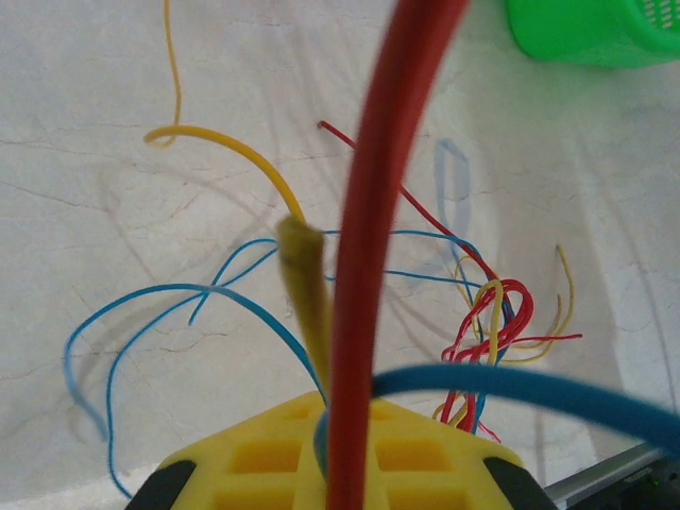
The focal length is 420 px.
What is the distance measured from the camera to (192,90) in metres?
0.219

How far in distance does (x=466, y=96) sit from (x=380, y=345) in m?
0.201

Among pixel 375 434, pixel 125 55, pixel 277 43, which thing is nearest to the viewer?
pixel 375 434

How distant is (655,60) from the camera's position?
334 mm

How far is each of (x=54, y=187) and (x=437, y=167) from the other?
0.233m

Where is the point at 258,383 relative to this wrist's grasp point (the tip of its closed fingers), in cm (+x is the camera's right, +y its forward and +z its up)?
(-4.2, 13.6, -3.4)

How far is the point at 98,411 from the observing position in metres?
0.192

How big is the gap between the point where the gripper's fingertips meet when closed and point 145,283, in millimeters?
147

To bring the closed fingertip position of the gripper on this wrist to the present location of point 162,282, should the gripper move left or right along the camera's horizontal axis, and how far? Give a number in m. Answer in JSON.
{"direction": "left", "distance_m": 0.087}

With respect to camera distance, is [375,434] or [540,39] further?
[540,39]

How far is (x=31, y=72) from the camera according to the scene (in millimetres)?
185

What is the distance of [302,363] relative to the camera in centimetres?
24.2

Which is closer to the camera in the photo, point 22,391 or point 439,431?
point 439,431

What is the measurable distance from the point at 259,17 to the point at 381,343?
0.210 meters

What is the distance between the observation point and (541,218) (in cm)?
35.6

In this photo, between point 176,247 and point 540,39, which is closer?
point 176,247

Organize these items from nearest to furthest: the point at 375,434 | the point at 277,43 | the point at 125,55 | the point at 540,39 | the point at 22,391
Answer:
1. the point at 375,434
2. the point at 22,391
3. the point at 125,55
4. the point at 277,43
5. the point at 540,39

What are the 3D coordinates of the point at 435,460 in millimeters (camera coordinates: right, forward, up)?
(17, 68, -33)

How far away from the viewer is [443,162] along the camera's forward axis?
0.303 meters

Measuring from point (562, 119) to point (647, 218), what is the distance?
168 mm

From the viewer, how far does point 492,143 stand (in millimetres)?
330

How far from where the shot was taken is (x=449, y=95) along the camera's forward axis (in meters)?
0.310

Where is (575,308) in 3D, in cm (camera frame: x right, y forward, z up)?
(21.7, 37.2, -4.7)

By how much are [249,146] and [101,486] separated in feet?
0.601

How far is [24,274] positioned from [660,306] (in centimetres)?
56.0

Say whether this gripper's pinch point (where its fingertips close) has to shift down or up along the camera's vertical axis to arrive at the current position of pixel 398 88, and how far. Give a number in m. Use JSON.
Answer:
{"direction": "up", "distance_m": 0.052}

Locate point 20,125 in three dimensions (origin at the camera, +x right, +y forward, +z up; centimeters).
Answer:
(-13.9, 18.3, 5.8)
